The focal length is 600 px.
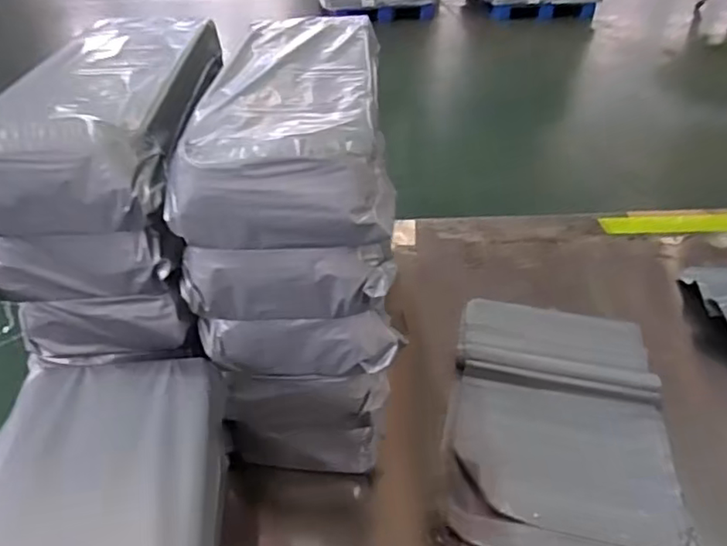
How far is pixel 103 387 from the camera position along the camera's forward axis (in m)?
0.695

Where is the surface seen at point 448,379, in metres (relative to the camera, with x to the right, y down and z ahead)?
(0.157, 0.198, 1.110)

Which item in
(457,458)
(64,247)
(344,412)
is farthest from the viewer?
(457,458)

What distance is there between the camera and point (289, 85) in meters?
0.804

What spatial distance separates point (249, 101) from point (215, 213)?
19.8cm

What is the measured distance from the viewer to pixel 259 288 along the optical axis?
70.1cm

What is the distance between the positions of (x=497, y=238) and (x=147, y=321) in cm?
99.9

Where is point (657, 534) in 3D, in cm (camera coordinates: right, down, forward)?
(42.1, 37.7, 86.8)

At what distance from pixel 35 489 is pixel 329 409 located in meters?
0.397

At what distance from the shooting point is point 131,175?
0.650m

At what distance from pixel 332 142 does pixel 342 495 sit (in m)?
0.606

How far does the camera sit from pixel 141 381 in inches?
27.95

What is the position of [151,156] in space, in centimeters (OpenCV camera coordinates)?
(-24.0, -13.2, 67.4)

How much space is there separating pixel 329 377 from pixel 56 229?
0.385 m

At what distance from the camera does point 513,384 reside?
1.066 metres

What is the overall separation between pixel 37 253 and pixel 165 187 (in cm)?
19.2

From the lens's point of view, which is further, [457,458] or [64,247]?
[457,458]

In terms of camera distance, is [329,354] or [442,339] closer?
[329,354]

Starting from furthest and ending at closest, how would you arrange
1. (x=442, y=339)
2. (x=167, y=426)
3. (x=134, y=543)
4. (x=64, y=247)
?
(x=442, y=339), (x=64, y=247), (x=167, y=426), (x=134, y=543)

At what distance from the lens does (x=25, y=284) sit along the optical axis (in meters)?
0.734

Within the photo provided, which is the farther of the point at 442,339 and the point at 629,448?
the point at 442,339

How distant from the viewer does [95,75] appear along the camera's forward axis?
80.8cm

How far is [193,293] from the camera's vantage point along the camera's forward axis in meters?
0.710
